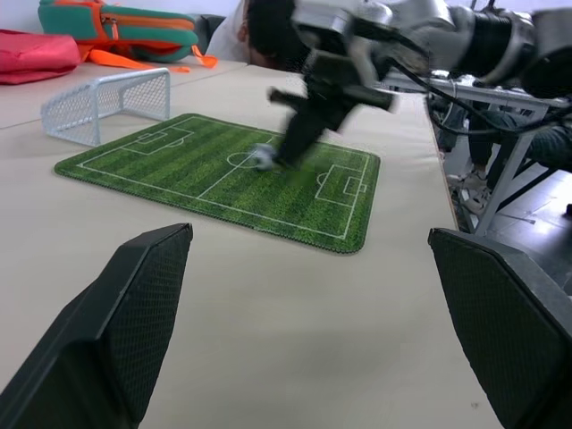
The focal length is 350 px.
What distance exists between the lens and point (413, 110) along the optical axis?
0.596m

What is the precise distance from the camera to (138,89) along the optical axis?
443 mm

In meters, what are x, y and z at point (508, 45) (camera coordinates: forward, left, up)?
(0.299, -0.193, 0.148)

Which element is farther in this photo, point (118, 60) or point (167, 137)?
point (118, 60)

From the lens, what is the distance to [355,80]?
26.8 cm

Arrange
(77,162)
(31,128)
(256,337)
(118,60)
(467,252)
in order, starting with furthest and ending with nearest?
(118,60) > (31,128) > (77,162) > (256,337) > (467,252)

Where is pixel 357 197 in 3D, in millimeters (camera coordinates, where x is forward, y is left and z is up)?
(269, -55, 14)

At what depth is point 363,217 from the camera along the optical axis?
24.3cm

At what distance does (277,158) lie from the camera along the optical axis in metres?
0.293

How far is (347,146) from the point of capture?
0.379 meters

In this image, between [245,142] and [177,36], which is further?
[177,36]

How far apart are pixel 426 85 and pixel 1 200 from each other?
0.343 m

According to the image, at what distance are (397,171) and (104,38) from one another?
1.906 feet

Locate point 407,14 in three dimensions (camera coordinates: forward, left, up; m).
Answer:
(0.283, -0.099, 0.164)

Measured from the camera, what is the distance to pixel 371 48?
274mm

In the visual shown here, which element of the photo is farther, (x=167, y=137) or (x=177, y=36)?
(x=177, y=36)

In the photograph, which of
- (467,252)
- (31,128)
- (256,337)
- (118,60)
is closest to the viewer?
(467,252)

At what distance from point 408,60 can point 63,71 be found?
1.619 feet

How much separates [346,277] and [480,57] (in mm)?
251

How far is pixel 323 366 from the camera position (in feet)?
0.448

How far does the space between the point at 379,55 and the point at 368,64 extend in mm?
19

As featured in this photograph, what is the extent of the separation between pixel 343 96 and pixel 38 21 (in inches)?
30.29

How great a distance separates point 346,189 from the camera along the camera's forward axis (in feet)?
0.911
